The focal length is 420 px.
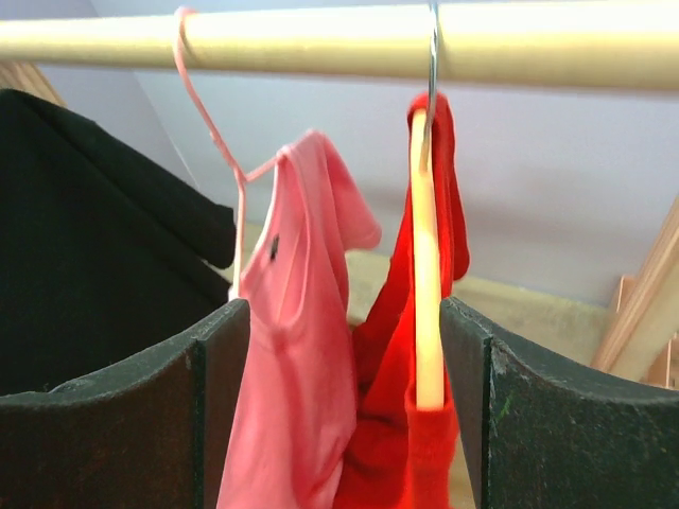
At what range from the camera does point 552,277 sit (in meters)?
0.689

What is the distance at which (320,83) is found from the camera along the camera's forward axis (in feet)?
2.033

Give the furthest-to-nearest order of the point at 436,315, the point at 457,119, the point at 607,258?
the point at 607,258 > the point at 457,119 > the point at 436,315

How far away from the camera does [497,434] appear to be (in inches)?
3.67

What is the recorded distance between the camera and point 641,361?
229 millimetres

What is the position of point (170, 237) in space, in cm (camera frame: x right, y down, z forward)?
(-19.1, -2.5, 44.8)

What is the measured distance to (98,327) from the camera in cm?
39.7

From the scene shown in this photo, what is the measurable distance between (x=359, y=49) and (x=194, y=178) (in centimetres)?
87.8

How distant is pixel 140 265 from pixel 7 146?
0.492 ft

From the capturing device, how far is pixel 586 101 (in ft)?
1.524

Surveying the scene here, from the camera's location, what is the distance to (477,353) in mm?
106

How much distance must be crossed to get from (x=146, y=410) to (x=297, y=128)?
68.5 centimetres

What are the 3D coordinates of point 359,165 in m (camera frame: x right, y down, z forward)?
(0.021, -0.160, 0.708)

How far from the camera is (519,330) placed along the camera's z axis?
2.231 feet

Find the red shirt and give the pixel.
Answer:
(423, 446)

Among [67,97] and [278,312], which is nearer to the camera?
[278,312]

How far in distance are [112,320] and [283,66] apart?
0.327 metres
